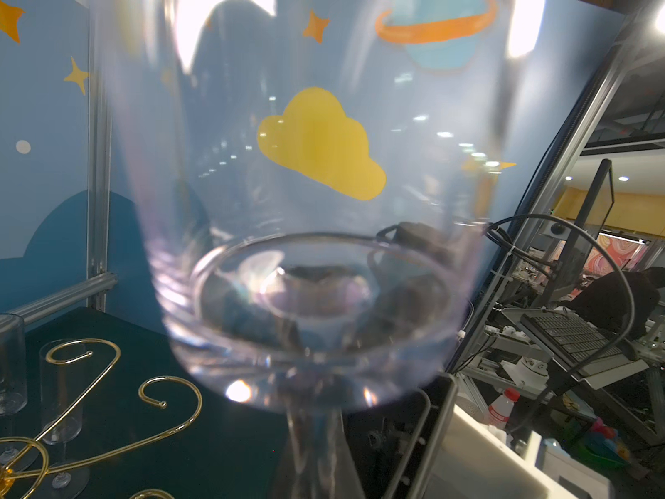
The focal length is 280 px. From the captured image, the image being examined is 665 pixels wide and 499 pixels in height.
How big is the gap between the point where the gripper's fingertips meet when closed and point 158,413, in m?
0.632

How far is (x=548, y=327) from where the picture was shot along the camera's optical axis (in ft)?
2.154

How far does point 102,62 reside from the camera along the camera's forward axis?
62.5 cm

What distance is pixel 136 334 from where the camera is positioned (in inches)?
27.81

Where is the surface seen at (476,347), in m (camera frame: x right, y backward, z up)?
(0.373, -0.744, -0.241)

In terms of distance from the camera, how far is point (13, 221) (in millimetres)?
527

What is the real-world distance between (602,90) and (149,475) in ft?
3.505

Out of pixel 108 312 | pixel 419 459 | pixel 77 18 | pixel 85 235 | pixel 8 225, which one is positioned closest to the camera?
pixel 419 459

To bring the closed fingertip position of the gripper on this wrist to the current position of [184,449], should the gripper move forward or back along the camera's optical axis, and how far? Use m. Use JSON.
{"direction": "forward", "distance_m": 0.402}

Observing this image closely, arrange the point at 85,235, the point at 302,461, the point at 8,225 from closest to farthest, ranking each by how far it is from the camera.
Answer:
the point at 302,461, the point at 8,225, the point at 85,235

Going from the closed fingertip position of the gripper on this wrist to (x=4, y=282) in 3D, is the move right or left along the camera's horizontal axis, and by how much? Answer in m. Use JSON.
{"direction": "left", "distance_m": 0.685}

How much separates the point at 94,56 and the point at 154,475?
814 mm

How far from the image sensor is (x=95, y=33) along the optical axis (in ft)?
1.987

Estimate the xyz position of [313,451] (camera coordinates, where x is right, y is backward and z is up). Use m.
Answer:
(-0.005, -0.073, -0.052)

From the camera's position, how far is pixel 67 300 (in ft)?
2.140

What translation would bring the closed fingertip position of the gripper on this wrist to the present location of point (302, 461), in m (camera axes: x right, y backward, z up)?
(0.001, 0.019, 0.007)

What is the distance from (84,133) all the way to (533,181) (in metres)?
1.034

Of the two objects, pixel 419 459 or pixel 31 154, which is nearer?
pixel 419 459

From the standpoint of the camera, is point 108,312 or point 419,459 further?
point 108,312

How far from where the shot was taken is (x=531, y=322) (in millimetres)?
655

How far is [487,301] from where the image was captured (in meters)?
0.719

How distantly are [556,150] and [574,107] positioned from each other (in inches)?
3.08

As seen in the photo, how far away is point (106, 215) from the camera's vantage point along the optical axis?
72.4 cm

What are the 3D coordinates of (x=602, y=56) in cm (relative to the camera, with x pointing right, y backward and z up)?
(51.0, -62.1, 34.1)

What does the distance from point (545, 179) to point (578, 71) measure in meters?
0.191

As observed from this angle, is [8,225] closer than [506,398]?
Yes

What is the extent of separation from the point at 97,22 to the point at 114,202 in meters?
0.363
